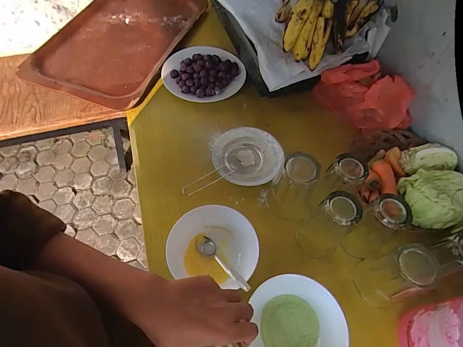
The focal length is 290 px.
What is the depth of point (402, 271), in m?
0.418
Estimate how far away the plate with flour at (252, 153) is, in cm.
59.7
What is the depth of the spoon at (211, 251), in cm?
47.2
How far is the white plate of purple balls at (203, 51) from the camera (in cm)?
71.5
